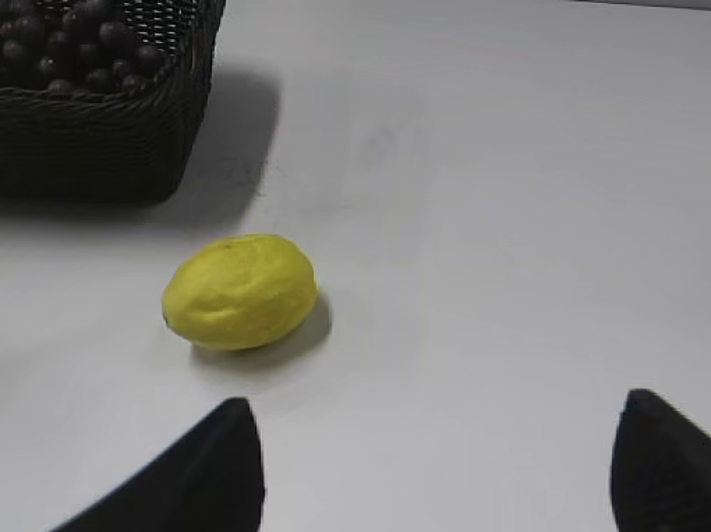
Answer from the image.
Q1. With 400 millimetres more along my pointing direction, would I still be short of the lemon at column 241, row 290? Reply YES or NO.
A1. NO

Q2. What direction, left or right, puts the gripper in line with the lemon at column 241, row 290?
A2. left

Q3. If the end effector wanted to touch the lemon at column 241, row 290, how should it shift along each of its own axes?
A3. left by 101 millimetres, then down by 66 millimetres, then forward by 234 millimetres

